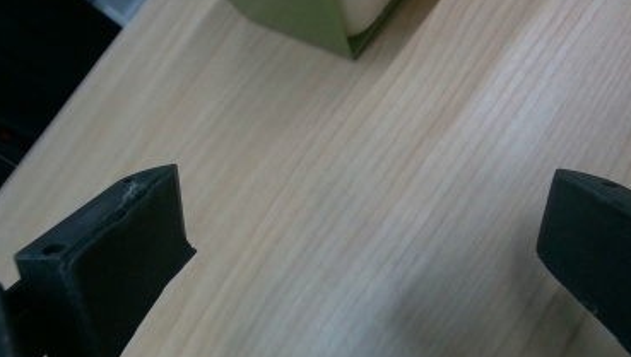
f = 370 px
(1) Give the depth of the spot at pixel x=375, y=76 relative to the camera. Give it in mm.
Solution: I'd estimate 170 millimetres.
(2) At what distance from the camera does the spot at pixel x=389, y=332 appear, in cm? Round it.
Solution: Close to 12 centimetres.
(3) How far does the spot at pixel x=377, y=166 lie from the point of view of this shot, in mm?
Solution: The depth is 151 millimetres.
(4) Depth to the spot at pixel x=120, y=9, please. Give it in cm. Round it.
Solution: Looks like 171 centimetres.
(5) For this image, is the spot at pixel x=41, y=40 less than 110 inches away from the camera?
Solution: Yes
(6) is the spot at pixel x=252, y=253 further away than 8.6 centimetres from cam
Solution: Yes
